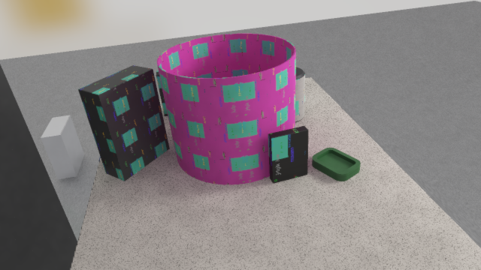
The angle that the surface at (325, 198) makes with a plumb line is 90 degrees.
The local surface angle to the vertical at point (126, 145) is 0 degrees.
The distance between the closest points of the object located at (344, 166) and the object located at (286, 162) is 2.0 cm.
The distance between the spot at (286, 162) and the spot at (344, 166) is 11.2 cm.
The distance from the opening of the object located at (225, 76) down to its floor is 19.7 cm.
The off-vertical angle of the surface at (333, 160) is 90 degrees.
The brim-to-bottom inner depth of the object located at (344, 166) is 0.8 cm.
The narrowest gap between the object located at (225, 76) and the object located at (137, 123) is 1.7 cm.
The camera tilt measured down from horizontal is 31 degrees.
